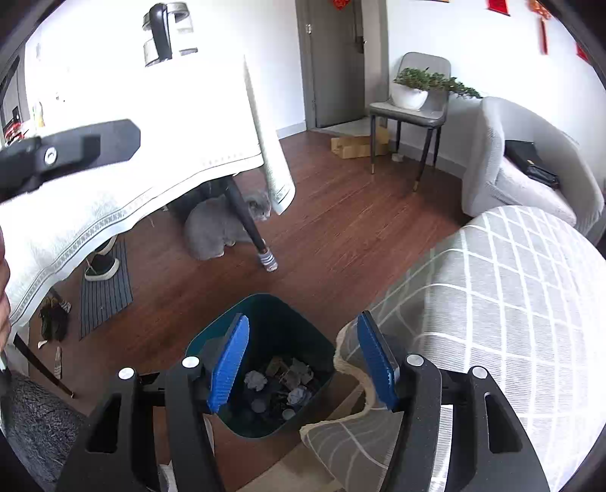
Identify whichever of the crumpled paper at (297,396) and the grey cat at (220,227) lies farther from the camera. The grey cat.
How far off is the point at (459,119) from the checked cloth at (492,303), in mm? Around 1526 mm.
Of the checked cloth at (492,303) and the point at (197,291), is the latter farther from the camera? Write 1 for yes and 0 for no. 1
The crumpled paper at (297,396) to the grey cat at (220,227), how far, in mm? Around 635 mm.
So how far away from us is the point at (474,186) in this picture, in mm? Around 743 mm.
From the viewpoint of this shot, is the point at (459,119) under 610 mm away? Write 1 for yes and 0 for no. 0
